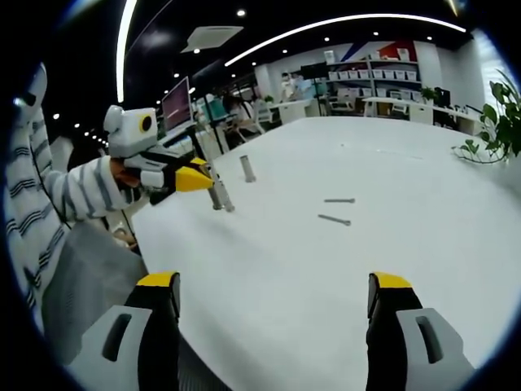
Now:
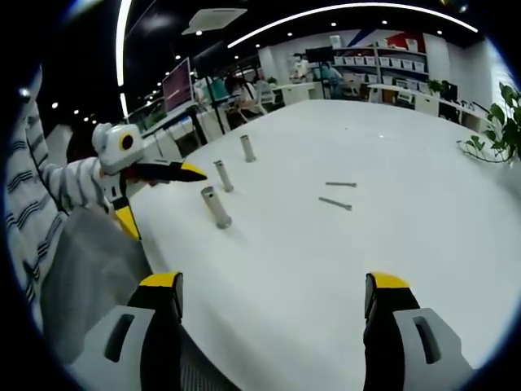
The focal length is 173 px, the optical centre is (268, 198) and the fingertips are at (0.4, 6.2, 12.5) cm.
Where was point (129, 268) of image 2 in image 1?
[131, 283]
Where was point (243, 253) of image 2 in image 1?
[245, 270]
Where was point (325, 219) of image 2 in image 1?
[325, 234]
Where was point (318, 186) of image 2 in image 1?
[317, 203]
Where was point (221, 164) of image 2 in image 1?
[221, 184]
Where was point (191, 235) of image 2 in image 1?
[194, 252]
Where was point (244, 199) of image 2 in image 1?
[245, 219]
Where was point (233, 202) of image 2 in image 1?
[234, 221]
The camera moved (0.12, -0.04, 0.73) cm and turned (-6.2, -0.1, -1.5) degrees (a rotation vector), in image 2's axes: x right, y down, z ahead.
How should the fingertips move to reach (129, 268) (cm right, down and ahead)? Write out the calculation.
Match in image 1: (131, 283)
Lens distortion: too large to triangulate
Depth ≈ 20.4 cm
Right of the camera ≈ -23.6 cm
Down from the camera ≈ 11.8 cm
Offset = (right, down, depth) - fingertips = (-23.6, 11.8, 20.4) - (0.4, 6.2, 12.5) = (-24.0, 5.6, 7.9) cm
Would the fingertips close on that exact spot? no
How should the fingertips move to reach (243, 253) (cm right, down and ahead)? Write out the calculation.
Match in image 1: (245, 270)
Lens distortion: small
Corrected for the turn = (245, 270) rotated by (6.2, 0.1, 1.5) degrees = (245, 248)
Disparity in y = 248 - 253 = -5 px, too small to triangulate
Depth ≈ 20.9 cm
Right of the camera ≈ -3.2 cm
Down from the camera ≈ 6.9 cm
Offset = (right, down, depth) - fingertips = (-3.2, 6.9, 20.9) - (0.4, 6.2, 12.5) = (-3.6, 0.7, 8.4) cm
Would the fingertips close on that exact spot? no
